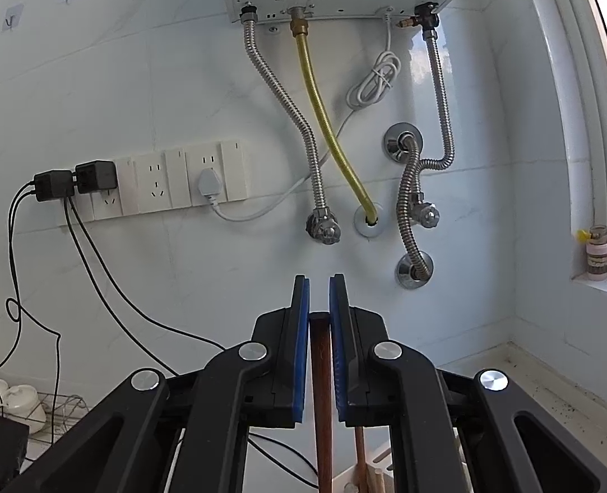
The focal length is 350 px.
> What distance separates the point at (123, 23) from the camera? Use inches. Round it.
17 inches
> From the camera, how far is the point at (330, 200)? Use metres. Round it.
0.51 metres
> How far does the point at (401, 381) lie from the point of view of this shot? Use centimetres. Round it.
7 centimetres
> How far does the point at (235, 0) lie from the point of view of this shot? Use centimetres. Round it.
36 centimetres
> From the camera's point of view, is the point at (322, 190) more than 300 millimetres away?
Yes
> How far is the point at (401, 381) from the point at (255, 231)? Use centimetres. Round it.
45 centimetres
